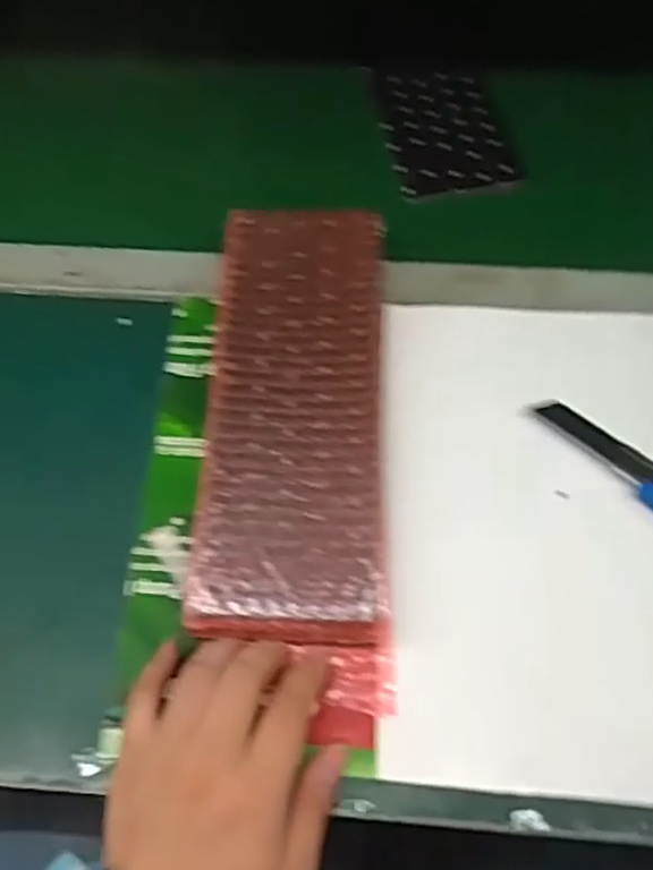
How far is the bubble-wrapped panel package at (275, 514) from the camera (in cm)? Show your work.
Endpoints: (312, 210), (312, 744)
Real span ≈ 31.0 cm
Span in the image = 744 - 210 = 534 px
Focal length ≈ 780 px
Depth = focal length · real span / span in the image = 780 · 31.0 / 534 = 45.3 cm
